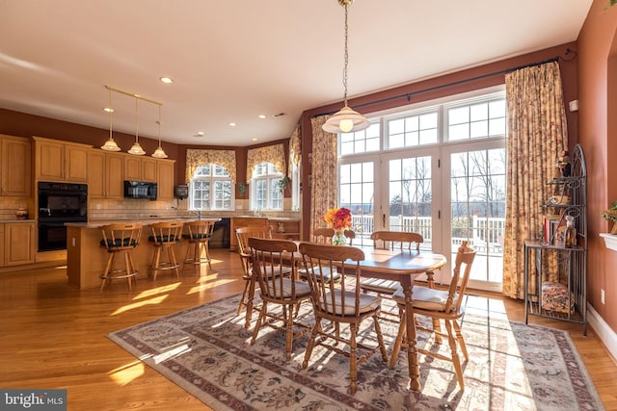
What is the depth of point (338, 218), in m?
2.523
